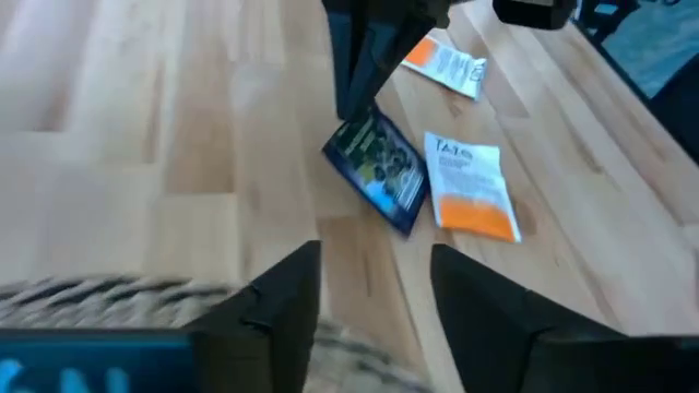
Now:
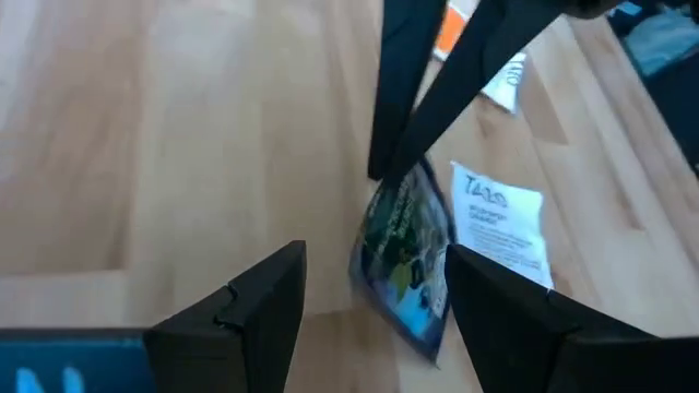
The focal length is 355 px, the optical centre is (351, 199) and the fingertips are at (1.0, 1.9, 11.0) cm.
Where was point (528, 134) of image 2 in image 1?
[491, 113]
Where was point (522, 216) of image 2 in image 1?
[485, 163]
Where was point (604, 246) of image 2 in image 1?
[562, 183]
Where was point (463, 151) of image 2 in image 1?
[434, 125]
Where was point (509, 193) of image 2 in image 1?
[473, 149]
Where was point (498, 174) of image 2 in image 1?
[464, 138]
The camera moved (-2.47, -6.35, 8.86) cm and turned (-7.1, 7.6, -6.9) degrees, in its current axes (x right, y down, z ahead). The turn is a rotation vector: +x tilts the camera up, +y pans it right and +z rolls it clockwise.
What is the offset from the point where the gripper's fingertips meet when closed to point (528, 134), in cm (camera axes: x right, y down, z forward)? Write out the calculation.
Same point in image 1: (491, 113)
Lens distortion: small
Without the rotation = (491, 113) rotated by (7.1, -7.6, 6.9) degrees = (455, 85)
Shift in x = 455 - 528 = -73 px
Pixels from centre = 455 - 351 = 104 px
Depth = (focal length * move right - pixels from centre * move ahead) / shift = (355 * (-2.47) - 104 * 8.86) / (-73) = (-876.85 - 921.44) / (-73) = -1798.29 / (-73) = 24.6 cm
Right of the camera = (x - centre x) * depth / focal length = (528 - 351) * 24.6 / 355 = 12.3 cm
Down from the camera = (y - centre y) * depth / focal length = (134 - 199) * 24.6 / 355 = -4.5 cm
Offset = (right, down, depth) - fingertips = (12.3, -4.5, 24.6) - (1.0, 1.9, 11.0) = (11.3, -6.4, 13.6) cm
Between the fingers? no
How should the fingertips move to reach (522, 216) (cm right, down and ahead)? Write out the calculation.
Same point in image 1: (485, 163)
Lens distortion: small
Without the rotation = (485, 163) rotated by (7.1, -7.6, 6.9) degrees = (441, 134)
Shift in y = 134 - 216 = -82 px
Pixels from centre = 134 - 199 = -65 px
Depth = (focal length * move down - pixels from centre * move ahead) / shift = (355 * (-6.35) - (-65) * 8.86) / (-82) = (-2254.25 - (-575.9)) / (-82) = -1678.35 / (-82) = 20.5 cm
Right of the camera = (x - centre x) * depth / focal length = (522 - 351) * 20.5 / 355 = 9.9 cm
Down from the camera = (y - centre y) * depth / focal length = (216 - 199) * 20.5 / 355 = 1.0 cm
Offset = (right, down, depth) - fingertips = (9.9, 1.0, 20.5) - (1.0, 1.9, 11.0) = (8.9, -0.9, 9.5) cm
Between the fingers? no
